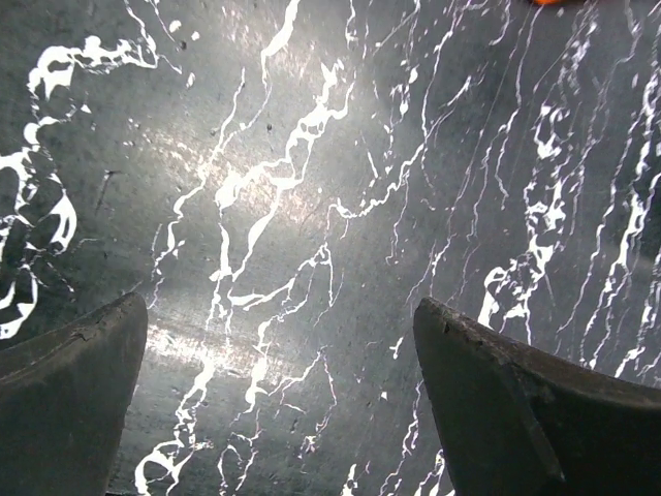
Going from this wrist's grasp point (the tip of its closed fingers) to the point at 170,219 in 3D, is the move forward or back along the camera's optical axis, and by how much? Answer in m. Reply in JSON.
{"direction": "forward", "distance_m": 0.092}

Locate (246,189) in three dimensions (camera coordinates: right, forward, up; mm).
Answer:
(-50, 258, 34)

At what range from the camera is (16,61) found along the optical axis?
7.85 inches

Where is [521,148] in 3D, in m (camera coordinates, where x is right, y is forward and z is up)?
(0.143, 0.353, 0.075)

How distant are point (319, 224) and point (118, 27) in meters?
0.155

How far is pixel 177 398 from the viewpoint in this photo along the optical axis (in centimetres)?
25.2

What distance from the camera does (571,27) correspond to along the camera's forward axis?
0.364 metres

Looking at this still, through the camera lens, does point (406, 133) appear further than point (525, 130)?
No

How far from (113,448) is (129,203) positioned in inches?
5.77

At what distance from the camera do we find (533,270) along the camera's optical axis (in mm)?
373

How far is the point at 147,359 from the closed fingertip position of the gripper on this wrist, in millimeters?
134

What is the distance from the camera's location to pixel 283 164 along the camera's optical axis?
0.267 meters

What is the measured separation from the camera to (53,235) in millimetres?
214

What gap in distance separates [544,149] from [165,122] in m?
0.286

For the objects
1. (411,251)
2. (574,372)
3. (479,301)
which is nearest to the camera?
(574,372)

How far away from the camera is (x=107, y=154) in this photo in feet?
0.730

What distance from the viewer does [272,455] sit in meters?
0.284

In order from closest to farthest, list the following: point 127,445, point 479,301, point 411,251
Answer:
point 127,445 → point 411,251 → point 479,301

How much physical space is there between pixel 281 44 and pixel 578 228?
28.9 centimetres

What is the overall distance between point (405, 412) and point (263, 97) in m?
0.238

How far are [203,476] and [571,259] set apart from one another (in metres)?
0.332

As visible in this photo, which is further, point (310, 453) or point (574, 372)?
point (310, 453)

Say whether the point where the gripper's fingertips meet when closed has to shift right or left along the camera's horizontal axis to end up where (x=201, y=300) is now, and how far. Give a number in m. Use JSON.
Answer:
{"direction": "left", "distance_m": 0.057}

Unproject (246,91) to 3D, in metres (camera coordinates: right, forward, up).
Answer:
(-0.048, 0.253, 0.090)

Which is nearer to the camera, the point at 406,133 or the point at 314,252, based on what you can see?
the point at 314,252

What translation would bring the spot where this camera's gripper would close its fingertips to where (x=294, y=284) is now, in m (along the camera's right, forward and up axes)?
(-0.005, 0.131, -0.004)

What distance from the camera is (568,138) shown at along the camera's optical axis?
1.233 ft
